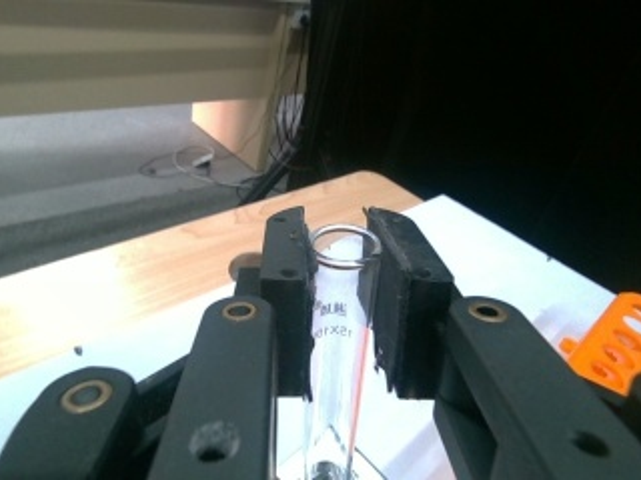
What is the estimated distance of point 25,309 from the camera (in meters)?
0.27

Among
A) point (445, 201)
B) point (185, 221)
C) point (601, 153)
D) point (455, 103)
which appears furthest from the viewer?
point (185, 221)

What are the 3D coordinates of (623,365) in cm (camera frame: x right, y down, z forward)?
(17.4, 7.2, 26.0)

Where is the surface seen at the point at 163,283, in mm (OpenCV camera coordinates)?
(-118, 32, 319)

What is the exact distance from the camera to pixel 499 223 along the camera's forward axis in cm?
113.5

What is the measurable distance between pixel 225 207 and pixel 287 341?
5.247ft

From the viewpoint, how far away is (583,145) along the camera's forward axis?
953 mm

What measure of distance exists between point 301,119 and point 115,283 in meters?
1.16

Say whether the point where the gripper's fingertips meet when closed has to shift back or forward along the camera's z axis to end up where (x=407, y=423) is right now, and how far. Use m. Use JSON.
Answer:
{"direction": "forward", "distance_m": 0.137}

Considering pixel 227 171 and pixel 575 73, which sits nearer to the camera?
pixel 575 73

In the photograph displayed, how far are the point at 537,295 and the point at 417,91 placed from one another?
96.9 centimetres

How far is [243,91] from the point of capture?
1648 mm

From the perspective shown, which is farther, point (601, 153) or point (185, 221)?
point (185, 221)

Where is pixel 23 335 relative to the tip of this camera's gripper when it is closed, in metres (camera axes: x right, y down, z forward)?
(-0.186, 0.057, 0.144)

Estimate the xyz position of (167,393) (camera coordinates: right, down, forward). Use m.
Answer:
(-0.025, 0.025, 0.068)

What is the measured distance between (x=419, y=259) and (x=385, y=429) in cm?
18.7

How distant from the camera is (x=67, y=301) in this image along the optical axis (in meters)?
0.28

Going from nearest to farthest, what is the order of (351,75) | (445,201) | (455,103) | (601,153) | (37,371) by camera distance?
(37,371), (445,201), (601,153), (455,103), (351,75)

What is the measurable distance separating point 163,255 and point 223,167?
1.61 metres

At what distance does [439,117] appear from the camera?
1192 millimetres

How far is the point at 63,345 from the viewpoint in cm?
25.7

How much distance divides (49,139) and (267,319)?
2.10m

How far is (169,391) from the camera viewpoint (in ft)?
0.23

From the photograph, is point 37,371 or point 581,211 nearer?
point 37,371

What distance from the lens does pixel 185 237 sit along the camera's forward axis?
0.37 m

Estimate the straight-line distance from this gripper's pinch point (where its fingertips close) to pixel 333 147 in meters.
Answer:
1.33

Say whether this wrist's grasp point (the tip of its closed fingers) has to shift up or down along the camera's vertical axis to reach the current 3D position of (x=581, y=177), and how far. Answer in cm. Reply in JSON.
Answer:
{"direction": "up", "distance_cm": 13.8}
